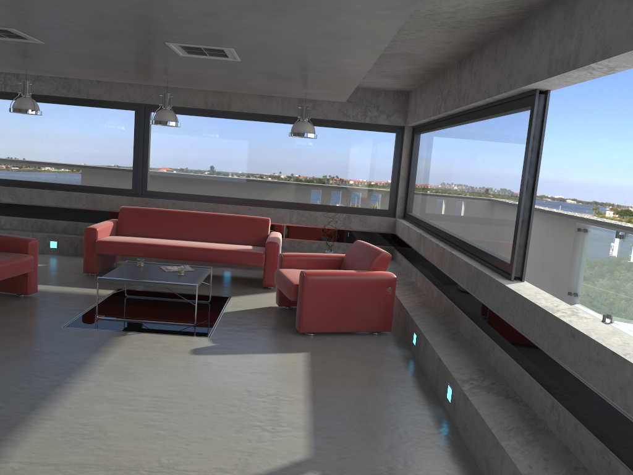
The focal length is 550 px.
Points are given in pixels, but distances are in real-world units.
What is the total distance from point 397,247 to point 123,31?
5574mm

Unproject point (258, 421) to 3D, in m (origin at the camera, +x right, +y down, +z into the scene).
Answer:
(-0.39, 1.25, 3.73)

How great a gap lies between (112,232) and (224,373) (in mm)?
4212

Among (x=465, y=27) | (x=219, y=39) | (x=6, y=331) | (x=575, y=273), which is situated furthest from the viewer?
(x=575, y=273)

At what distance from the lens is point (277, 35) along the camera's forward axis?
12.8ft

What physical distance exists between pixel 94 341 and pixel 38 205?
481 cm

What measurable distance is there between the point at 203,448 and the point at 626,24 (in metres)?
3.34

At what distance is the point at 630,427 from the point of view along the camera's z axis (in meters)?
2.55

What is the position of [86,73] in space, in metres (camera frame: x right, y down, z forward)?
(-2.94, -2.09, 7.01)

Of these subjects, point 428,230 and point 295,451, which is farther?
point 428,230

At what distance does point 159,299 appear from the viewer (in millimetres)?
6538

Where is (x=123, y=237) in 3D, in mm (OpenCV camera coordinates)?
(-2682, 4, 7611)

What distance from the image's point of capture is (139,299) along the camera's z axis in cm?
646

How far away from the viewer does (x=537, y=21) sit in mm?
3968

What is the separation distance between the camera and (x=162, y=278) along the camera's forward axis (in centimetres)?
582

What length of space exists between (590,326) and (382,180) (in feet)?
20.0

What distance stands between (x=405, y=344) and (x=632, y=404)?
3145mm

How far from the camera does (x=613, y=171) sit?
17.7 metres

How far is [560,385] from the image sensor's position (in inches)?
127

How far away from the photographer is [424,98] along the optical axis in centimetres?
753

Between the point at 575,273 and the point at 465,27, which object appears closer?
the point at 465,27

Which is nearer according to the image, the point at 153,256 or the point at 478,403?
the point at 478,403

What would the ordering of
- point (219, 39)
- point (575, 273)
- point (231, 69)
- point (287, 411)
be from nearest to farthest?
point (287, 411) → point (219, 39) → point (231, 69) → point (575, 273)
